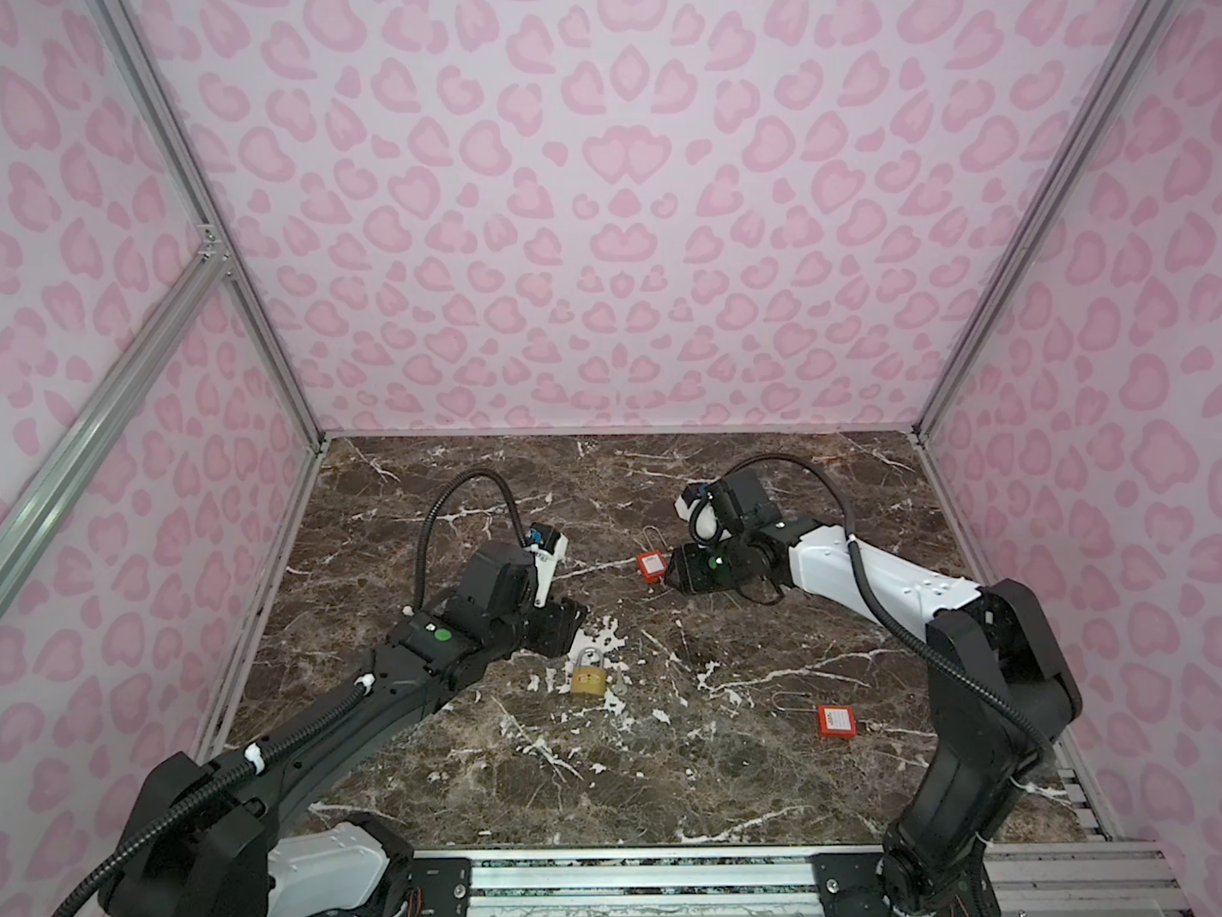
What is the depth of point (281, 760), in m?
0.45
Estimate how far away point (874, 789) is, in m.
0.82
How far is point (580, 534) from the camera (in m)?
1.08
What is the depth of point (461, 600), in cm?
63.8
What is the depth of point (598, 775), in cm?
83.8
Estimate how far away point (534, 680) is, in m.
0.92
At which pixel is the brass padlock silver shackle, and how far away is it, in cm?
(589, 669), 93.3 cm
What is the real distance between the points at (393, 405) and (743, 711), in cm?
81.9
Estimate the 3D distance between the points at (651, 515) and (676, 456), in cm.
14.5
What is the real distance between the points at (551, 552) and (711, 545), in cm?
21.8
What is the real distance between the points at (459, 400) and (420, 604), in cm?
62.3
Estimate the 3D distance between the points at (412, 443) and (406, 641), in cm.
69.7
